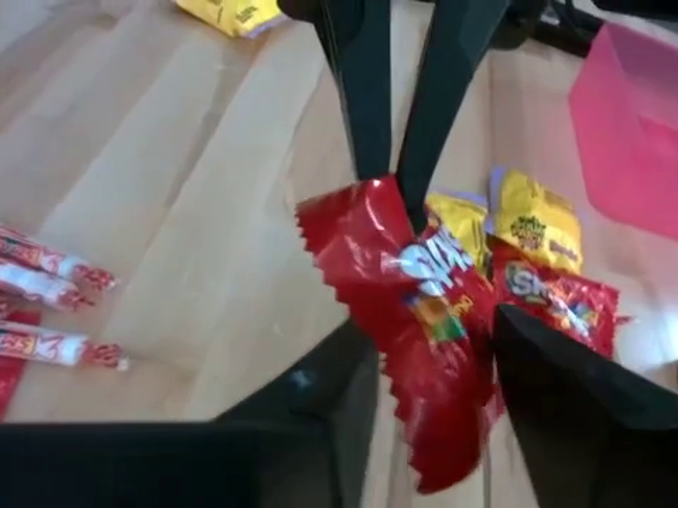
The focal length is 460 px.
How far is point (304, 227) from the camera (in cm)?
9.3
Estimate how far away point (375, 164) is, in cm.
9.8
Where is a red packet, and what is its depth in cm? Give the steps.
Position in the image: (414, 291)
Endpoints: (360, 184), (482, 448)
Size in the image = sqrt((482 - 360)^2 + (448 - 184)^2) = 291 px
Real size: about 5.5 cm
Depth = focal length * real size / size in the image = 460 * 5.5 / 291 = 8.7 cm
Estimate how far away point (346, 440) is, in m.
0.065
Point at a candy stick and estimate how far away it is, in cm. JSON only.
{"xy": [0, 337], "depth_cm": 16.8}
